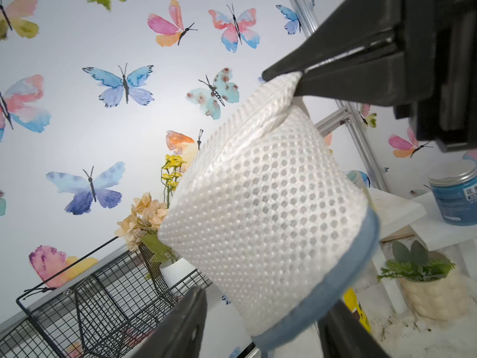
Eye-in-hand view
Would panning the wrist camera slightly left bring the blue jar nearer the image centre?
=> no
To group a napkin with the potted plant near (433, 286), which side of the photo, left or right, should it be placed on?
=> right
Which border of the image, right or left, is farther from the blue jar?
=> left
Which way should I slide the crop box to centre the potted plant, left or right?
=> right
